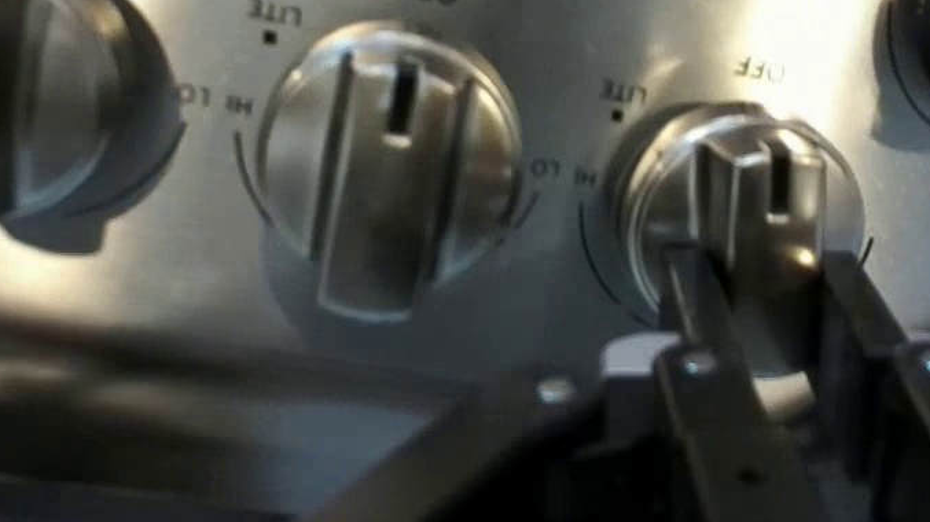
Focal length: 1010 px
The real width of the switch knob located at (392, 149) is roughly 4.1 cm.
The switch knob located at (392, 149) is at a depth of 13.9 cm.
